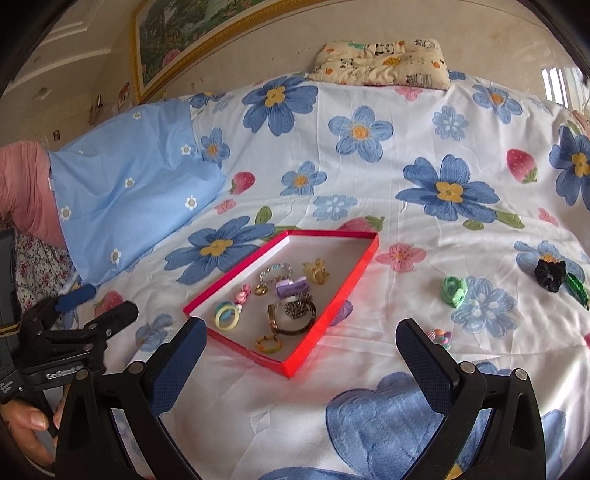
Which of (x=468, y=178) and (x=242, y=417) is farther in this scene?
(x=468, y=178)

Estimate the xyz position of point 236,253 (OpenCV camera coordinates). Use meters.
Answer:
(-0.136, 0.002, 0.480)

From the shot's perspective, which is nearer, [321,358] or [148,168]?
[321,358]

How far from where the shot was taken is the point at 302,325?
0.890 feet

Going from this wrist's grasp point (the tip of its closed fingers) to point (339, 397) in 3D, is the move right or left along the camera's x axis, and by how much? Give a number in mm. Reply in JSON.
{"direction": "right", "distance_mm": 33}

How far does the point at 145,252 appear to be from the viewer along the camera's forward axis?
1.884 feet

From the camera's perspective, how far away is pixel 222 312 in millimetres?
314

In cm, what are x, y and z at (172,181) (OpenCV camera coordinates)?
(-45.7, -25.9, 69.7)

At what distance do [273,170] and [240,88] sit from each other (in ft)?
1.628

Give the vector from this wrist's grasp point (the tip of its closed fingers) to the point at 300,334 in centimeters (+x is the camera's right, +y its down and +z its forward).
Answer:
(0.0, 5.9, 12.7)

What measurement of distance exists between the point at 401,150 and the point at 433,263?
0.381 meters

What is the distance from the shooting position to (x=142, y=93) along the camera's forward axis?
42.44 inches

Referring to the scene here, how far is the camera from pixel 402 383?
0.165m

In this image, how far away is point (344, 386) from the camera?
17.9 centimetres

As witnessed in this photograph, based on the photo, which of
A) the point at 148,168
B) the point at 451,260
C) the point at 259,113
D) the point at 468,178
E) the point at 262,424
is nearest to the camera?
the point at 262,424

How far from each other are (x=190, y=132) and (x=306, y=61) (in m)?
0.569

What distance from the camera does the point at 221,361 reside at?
0.745ft

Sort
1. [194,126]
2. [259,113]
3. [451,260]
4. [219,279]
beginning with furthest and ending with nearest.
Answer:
[194,126] → [259,113] → [219,279] → [451,260]

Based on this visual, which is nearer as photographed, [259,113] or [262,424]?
[262,424]

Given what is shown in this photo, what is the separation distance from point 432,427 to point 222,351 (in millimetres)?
237

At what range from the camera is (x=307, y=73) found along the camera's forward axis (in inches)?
24.61

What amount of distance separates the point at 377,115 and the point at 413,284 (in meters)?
0.498

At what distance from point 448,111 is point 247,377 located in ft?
2.461

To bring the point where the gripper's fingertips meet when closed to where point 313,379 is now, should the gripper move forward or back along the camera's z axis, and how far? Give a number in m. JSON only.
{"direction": "forward", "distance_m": 0.064}

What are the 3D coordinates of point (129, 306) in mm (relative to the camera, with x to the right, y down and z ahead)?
(-148, 46, 153)

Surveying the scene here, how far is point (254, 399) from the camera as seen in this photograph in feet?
0.567

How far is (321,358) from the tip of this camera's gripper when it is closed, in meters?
0.116
